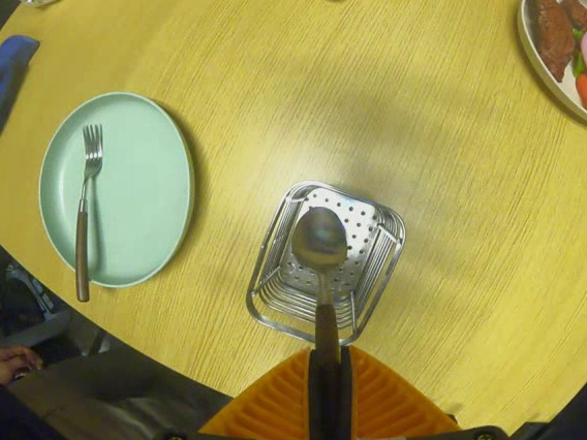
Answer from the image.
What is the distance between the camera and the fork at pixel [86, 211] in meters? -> 0.309
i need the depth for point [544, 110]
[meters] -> 0.245
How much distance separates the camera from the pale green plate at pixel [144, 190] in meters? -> 0.311
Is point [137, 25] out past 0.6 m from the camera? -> no
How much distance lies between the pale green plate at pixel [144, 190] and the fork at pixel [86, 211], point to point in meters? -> 0.074
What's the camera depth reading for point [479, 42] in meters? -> 0.252
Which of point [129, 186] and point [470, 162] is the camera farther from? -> point [129, 186]
